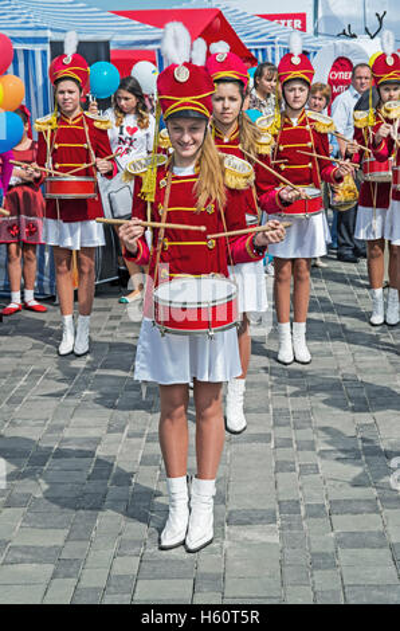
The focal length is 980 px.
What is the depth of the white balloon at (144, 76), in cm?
1034.4
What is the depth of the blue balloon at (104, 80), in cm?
897.7
